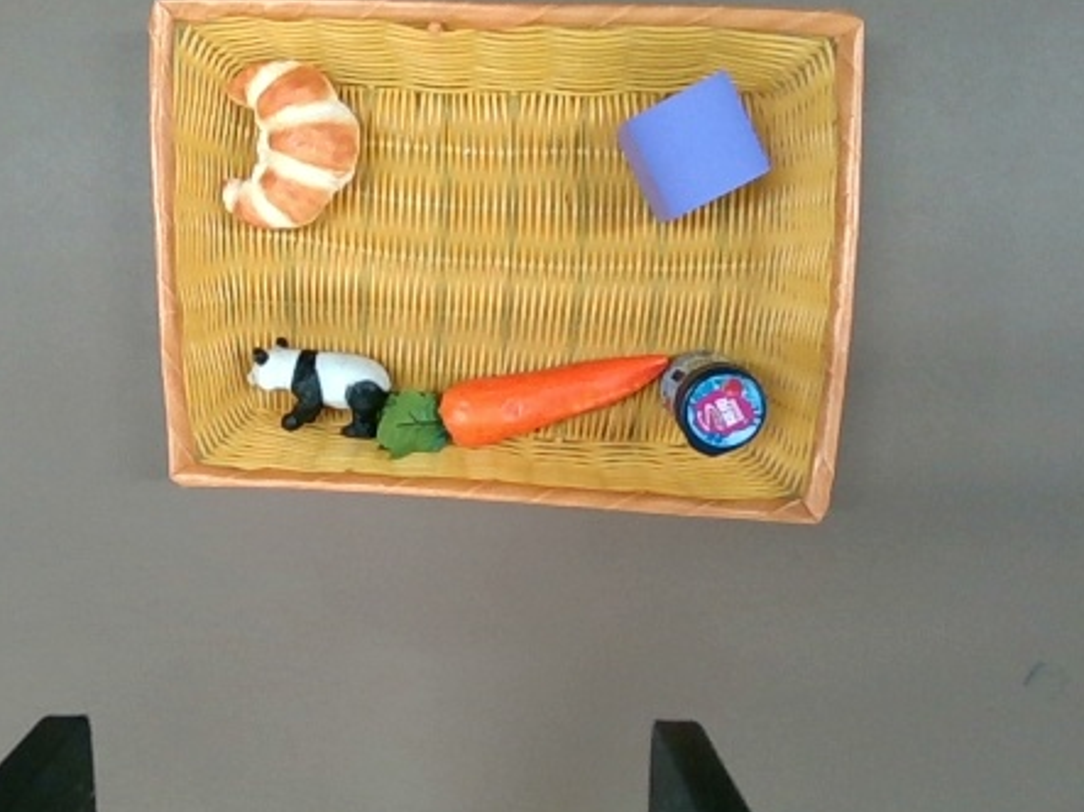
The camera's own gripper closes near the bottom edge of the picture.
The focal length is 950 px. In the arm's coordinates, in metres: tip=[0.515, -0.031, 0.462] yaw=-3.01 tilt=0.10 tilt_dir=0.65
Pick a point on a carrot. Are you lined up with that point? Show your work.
Carrot: at (485, 409)
Going straight down, the gripper lands at: (478, 421)
Gap right in the picture ≈ 0.004 m
Gap up in the picture ≈ 0.008 m
Picture right, in the arm's axes = (cos(yaw), sin(yaw)) = (cos(-3.01), sin(-3.01)) = (-0.991, -0.131)
Picture up, in the arm's axes = (-sin(yaw), cos(yaw)) = (0.131, -0.991)
Move = gap right × picture right + gap up × picture up = 0.004 × (-0.991, -0.131) + 0.008 × (0.131, -0.991) = (-0.003, -0.008) m
Target = tip + move = (0.515, -0.031) + (-0.003, -0.008) = (0.512, -0.039) m
Distance to move = √((-0.003)² + (-0.008)²) = 0.009 m
Lined up (within 0.02 m)? 0.009 < 0.02, so yes
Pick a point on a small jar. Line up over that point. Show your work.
Small jar: at (713, 397)
Going straight down, the gripper lands at: (478, 421)
Gap right in the picture ≈ 0.132 m
Gap up in the picture ≈ 0.021 m
Picture right, in the arm's axes = (cos(yaw), sin(yaw)) = (cos(-3.01), sin(-3.01)) = (-0.991, -0.131)
Picture up, in the arm's axes = (-sin(yaw), cos(yaw)) = (0.131, -0.991)
Move = gap right × picture right + gap up × picture up = 0.132 × (-0.991, -0.131) + 0.021 × (0.131, -0.991) = (-0.128, -0.038) m
Target = tip + move = (0.515, -0.031) + (-0.128, -0.038) = (0.387, -0.069) m
Distance to move = √((-0.128)² + (-0.038)²) = 0.134 m
Lined up before the move (within 0.02 m)? 0.134 ≥ 0.02, so no
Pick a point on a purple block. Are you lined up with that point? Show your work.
Purple block: at (693, 150)
Going straight down, the gripper lands at: (478, 421)
Gap right in the picture ≈ 0.121 m
Gap up in the picture ≈ 0.155 m
Picture right, in the arm's axes = (cos(yaw), sin(yaw)) = (cos(-3.01), sin(-3.01)) = (-0.991, -0.131)
Picture up, in the arm's axes = (-sin(yaw), cos(yaw)) = (0.131, -0.991)
Move = gap right × picture right + gap up × picture up = 0.121 × (-0.991, -0.131) + 0.155 × (0.131, -0.991) = (-0.100, -0.169) m
Target = tip + move = (0.515, -0.031) + (-0.100, -0.169) = (0.415, -0.200) m
Distance to move = √((-0.100)² + (-0.169)²) = 0.196 m
Lined up (within 0.02 m)? 0.196 ≥ 0.02, so no
